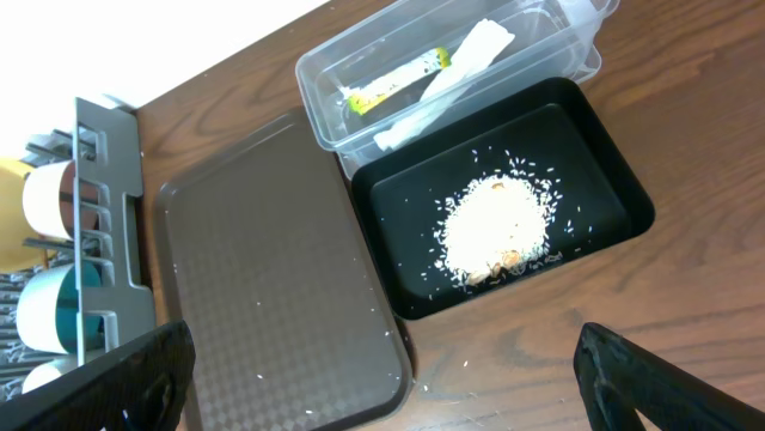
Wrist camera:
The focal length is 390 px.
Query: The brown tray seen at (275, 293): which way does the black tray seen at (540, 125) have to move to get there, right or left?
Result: Left.
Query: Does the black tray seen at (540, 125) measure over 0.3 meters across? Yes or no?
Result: No.
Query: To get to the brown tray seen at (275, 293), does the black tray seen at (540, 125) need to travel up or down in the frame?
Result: Down.
